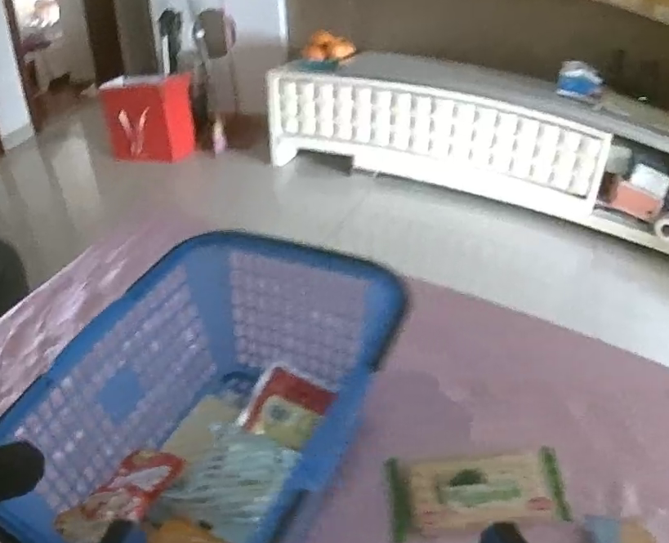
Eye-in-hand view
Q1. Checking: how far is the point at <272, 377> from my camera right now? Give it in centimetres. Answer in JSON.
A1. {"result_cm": 38.8}

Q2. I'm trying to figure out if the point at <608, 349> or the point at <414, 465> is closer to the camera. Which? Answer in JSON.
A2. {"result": "point at <414, 465>"}

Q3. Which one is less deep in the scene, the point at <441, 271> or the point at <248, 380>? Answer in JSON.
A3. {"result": "point at <248, 380>"}

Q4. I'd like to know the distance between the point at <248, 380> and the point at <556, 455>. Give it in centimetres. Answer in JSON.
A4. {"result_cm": 26.7}

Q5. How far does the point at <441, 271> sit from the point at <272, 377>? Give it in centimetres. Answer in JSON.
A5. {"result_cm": 99.8}

